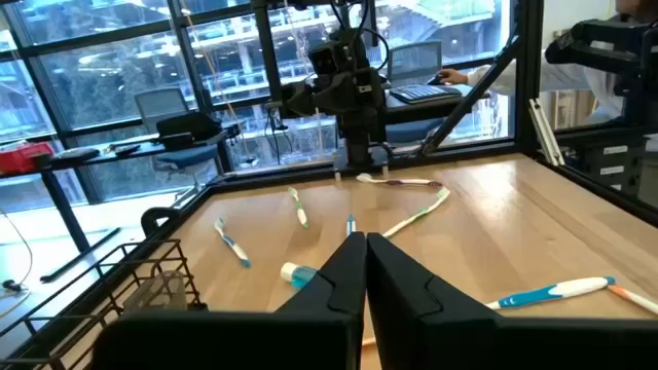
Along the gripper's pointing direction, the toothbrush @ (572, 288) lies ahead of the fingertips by 7 in.
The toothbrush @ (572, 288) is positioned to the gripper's right.
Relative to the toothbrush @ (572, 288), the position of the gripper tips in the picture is higher.
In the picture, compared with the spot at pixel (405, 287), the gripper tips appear higher.
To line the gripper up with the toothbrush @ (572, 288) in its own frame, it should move 9 in right and 6 in down.
